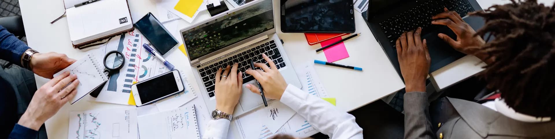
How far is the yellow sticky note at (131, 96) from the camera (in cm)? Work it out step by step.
Opposite edges: (133, 81), (131, 105)
Physical span parallel to the image plane ≈ 8.5 cm
Span in the image = √((133 − 131)² + (105 − 81)²) = 24 px
Focal length ≈ 310 px
Distance = focal length × physical span ÷ span in the image = 310 × 8.5 ÷ 24 = 109.8 cm
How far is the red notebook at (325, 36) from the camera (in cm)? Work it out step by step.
Opposite edges: (304, 33), (349, 33)
Physical span parallel to the image plane ≈ 17.4 cm
Span in the image = 349 − 304 = 45 px
Distance = focal length × physical span ÷ span in the image = 310 × 17.4 ÷ 45 = 119.9 cm
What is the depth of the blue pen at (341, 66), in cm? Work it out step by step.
Opposite edges: (313, 61), (362, 69)
Physical span parallel to the image plane ≈ 18.1 cm
Span in the image = √((362 − 313)² + (69 − 61)²) = 50 px
Distance = focal length × physical span ÷ span in the image = 310 × 18.1 ÷ 50 = 112.2 cm
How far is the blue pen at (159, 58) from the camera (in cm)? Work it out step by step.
Opposite edges: (143, 43), (174, 69)
Physical span parallel to the image plane ≈ 14.9 cm
Span in the image = √((174 − 143)² + (69 − 43)²) = 40 px
Distance = focal length × physical span ÷ span in the image = 310 × 14.9 ÷ 40 = 115.5 cm
